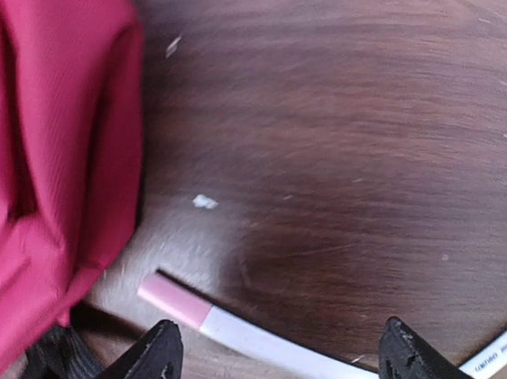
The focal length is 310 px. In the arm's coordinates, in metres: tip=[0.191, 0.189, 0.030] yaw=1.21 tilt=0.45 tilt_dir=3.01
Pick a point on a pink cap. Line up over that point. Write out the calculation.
Pink cap: at (176, 301)
Spot straight below the gripper: (285, 309)
Error right in the picture ≈ -0.045 m
Error up in the picture ≈ 0.002 m
Picture right, in the arm's axes = (cos(yaw), sin(yaw)) = (cos(1.21), sin(1.21)) = (0.353, 0.936)
Picture up, in the arm's axes = (-sin(yaw), cos(yaw)) = (-0.936, 0.353)
Move = error right × picture right + error up × picture up = -0.045 × (0.353, 0.936) + 0.002 × (-0.936, 0.353) = (-0.018, -0.041) m
New position = tip + move = (0.191, 0.189) + (-0.018, -0.041) = (0.173, 0.148) m
Length of the move = √((-0.018)² + (-0.041)²) = 0.045 m
Already lined up (within 0.02 m)? 0.045 ≥ 0.02, so no
